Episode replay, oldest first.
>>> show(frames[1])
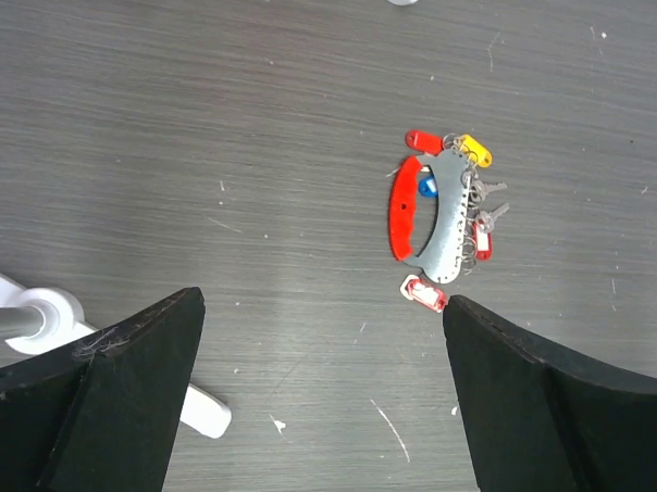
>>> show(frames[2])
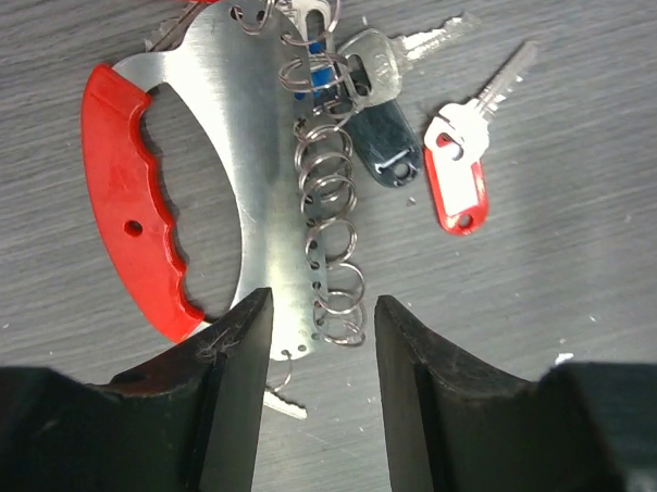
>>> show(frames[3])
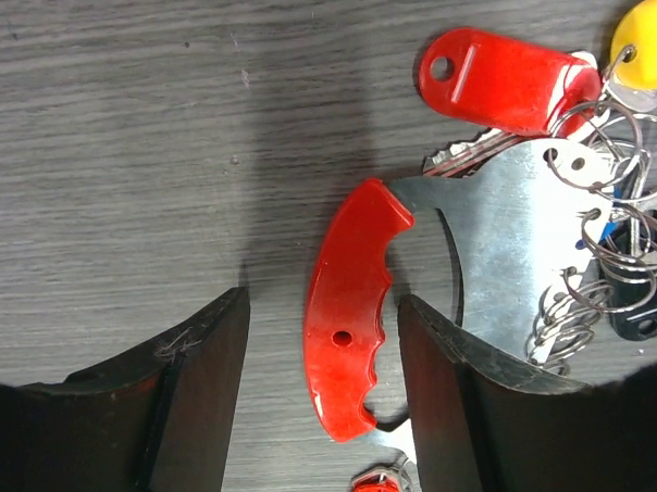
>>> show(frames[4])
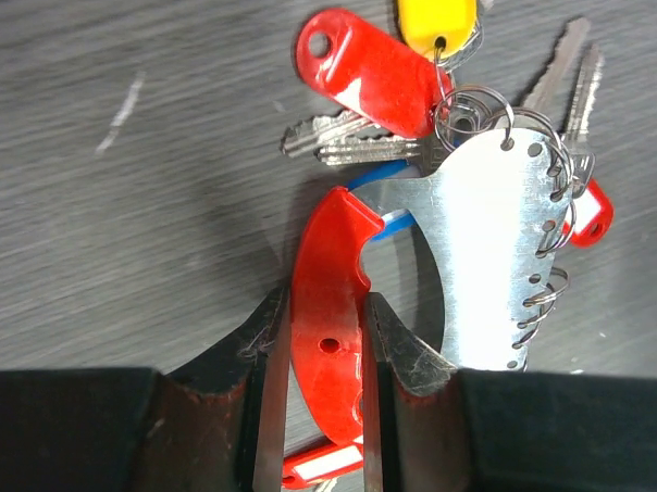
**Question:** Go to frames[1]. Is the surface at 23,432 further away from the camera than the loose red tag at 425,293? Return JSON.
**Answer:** {"estimate": false}

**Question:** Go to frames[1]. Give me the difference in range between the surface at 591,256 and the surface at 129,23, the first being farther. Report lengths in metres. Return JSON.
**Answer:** {"estimate_m": 0.088}

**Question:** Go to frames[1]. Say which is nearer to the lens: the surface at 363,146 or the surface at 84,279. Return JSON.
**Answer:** {"estimate": "surface at 84,279"}

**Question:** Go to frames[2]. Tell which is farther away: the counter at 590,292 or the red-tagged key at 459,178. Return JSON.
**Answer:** {"estimate": "counter"}

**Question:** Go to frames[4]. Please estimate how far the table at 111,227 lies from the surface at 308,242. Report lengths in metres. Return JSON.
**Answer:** {"estimate_m": 0.057}

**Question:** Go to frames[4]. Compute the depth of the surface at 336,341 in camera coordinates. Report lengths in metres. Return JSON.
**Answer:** {"estimate_m": 0.155}

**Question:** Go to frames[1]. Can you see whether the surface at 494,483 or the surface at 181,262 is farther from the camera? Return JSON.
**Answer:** {"estimate": "surface at 181,262"}

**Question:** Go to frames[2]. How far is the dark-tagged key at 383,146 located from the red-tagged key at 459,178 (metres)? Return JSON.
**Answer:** {"estimate_m": 0.035}

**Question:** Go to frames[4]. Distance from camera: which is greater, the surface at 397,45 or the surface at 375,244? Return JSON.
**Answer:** {"estimate": "surface at 375,244"}

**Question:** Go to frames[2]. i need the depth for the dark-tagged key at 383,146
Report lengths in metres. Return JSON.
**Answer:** {"estimate_m": 0.164}

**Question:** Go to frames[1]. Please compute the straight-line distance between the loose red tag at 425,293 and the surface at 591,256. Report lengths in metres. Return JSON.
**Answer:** {"estimate_m": 0.226}

